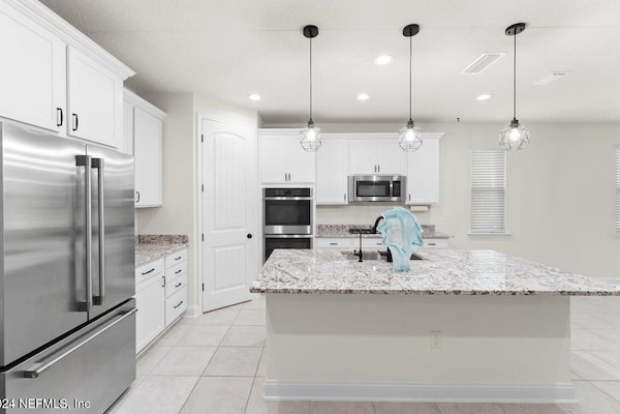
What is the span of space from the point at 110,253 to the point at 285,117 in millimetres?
3516

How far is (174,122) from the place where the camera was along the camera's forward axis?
153 inches

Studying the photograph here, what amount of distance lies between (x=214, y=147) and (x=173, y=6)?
2.02 metres

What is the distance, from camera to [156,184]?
12.2 feet

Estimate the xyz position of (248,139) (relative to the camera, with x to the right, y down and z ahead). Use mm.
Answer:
(-834, -917, 4507)

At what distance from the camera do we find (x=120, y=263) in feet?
7.10

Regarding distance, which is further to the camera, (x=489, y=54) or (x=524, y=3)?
(x=489, y=54)

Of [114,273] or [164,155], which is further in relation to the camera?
[164,155]

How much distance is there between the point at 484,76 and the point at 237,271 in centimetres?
360

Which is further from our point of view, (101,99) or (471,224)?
(471,224)

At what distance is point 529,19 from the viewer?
232 cm

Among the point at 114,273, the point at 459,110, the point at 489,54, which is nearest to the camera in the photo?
the point at 114,273

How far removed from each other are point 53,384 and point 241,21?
7.87 ft

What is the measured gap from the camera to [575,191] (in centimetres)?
537

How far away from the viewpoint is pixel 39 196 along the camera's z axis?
1.53 metres

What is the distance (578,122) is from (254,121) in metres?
5.03

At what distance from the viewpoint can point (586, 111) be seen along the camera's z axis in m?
4.67

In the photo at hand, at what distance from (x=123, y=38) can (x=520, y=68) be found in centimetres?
353

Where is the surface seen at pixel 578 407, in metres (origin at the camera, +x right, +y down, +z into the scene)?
(1.75, 1.30, 2.22)

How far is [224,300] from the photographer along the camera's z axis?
13.8 feet

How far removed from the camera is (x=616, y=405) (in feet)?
7.45

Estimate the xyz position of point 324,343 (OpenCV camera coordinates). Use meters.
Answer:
(0.10, 0.93, 2.29)

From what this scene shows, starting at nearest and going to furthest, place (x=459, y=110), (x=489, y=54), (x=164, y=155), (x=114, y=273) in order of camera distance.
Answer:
(x=114, y=273) < (x=489, y=54) < (x=164, y=155) < (x=459, y=110)
